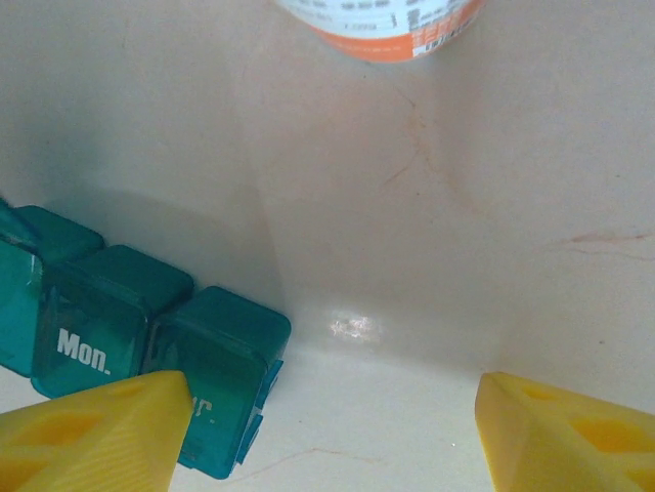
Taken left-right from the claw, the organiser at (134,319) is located 45mm left.
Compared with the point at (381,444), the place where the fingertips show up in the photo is higher.
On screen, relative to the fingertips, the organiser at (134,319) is higher.
